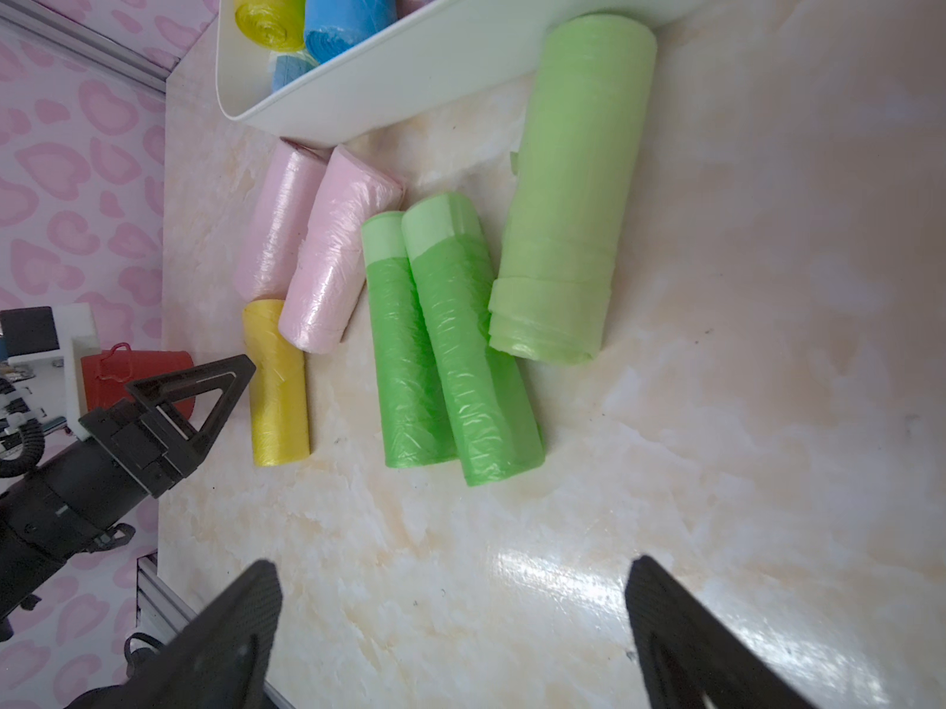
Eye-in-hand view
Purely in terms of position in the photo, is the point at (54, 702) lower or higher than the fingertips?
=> lower
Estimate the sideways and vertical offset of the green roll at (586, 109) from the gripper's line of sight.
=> right: 5.7cm, then up: 10.0cm
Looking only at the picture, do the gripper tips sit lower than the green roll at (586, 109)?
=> yes
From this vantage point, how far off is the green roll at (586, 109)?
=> roughly 16.5cm
